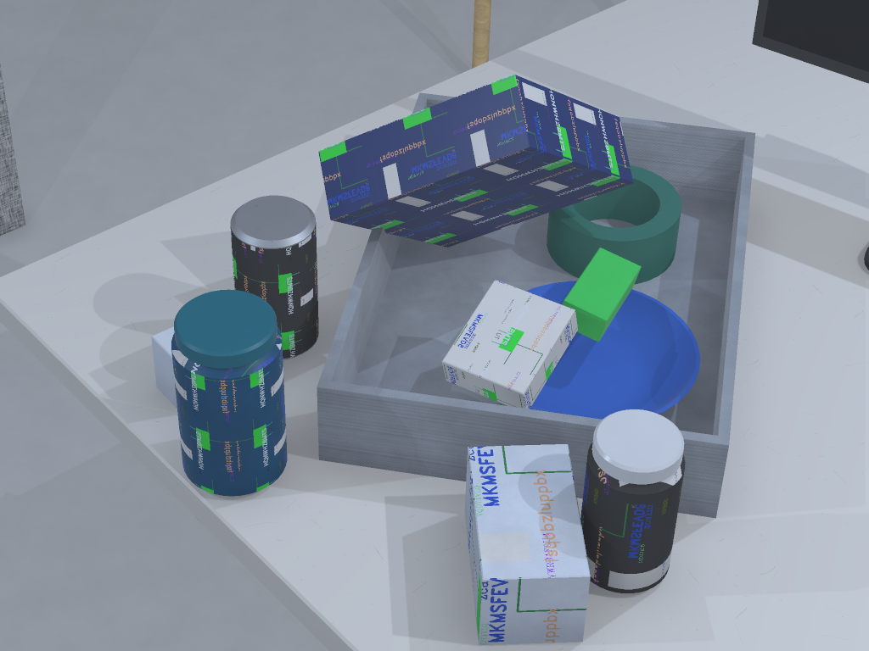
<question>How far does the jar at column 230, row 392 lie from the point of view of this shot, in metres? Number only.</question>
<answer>1.25</answer>
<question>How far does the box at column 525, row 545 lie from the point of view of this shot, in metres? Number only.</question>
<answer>1.21</answer>
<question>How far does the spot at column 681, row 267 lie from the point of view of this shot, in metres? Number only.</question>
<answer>1.54</answer>
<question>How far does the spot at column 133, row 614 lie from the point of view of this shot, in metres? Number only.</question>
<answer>2.18</answer>
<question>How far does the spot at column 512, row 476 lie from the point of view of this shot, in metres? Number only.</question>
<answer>1.26</answer>
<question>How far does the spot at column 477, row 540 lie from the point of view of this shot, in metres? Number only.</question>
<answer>1.21</answer>
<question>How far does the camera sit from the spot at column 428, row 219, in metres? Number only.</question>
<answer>1.46</answer>
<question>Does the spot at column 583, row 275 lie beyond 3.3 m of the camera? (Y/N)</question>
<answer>N</answer>
